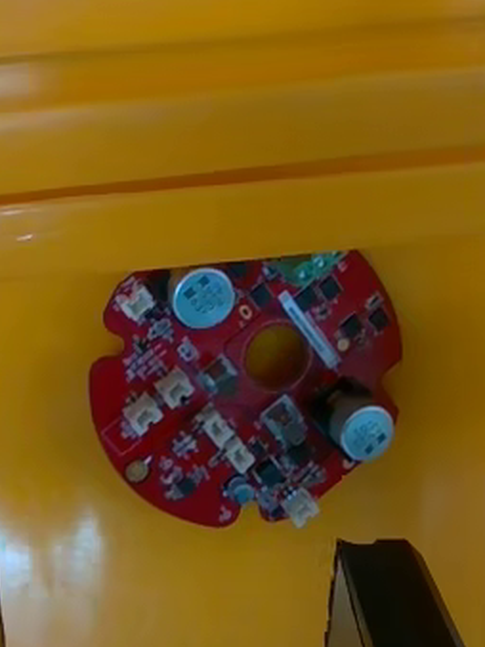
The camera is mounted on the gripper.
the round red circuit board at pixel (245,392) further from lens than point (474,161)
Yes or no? yes
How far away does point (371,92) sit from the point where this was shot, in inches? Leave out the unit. 5.3
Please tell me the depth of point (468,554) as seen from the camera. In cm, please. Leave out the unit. 26.9
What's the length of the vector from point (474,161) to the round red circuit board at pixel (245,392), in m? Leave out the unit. 0.098
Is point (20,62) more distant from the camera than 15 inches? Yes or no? no
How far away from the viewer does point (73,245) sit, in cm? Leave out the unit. 13.5
